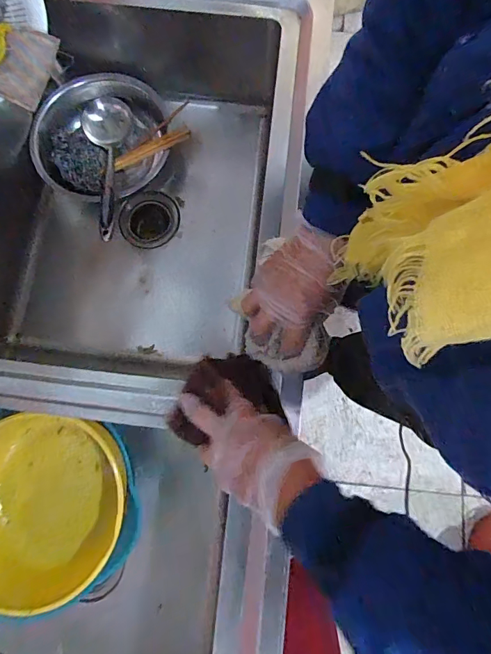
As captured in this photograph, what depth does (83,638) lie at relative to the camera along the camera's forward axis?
0.696 meters

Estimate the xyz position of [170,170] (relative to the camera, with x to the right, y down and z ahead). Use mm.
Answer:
(-140, -302, 702)

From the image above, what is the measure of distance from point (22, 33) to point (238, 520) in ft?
2.083

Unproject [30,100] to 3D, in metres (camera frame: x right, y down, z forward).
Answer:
(-0.274, -0.293, 0.459)

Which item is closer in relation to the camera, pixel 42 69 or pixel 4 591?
pixel 42 69

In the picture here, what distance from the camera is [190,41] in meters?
0.543

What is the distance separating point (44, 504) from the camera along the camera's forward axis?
568 mm

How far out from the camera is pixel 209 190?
0.716 meters

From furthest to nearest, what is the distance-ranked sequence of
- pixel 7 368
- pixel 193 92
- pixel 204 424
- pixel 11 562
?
pixel 193 92, pixel 11 562, pixel 7 368, pixel 204 424

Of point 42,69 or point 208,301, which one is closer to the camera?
point 42,69

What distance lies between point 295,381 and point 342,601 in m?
0.207

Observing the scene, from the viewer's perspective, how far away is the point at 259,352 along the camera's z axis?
0.454 metres

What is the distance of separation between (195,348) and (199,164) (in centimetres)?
34.2

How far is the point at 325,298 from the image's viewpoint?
0.383m

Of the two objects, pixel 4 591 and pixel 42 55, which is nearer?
pixel 42 55

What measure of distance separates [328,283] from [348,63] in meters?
0.198

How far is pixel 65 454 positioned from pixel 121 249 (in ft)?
1.062

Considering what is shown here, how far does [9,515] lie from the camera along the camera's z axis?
0.555 metres

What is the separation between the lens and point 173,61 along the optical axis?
23.19 inches

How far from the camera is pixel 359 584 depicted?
0.329 metres

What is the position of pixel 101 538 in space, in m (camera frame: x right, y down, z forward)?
(-0.172, 0.239, 0.548)

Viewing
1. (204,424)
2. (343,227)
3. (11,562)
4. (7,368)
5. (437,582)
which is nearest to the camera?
(437,582)

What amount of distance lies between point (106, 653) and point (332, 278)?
2.163ft
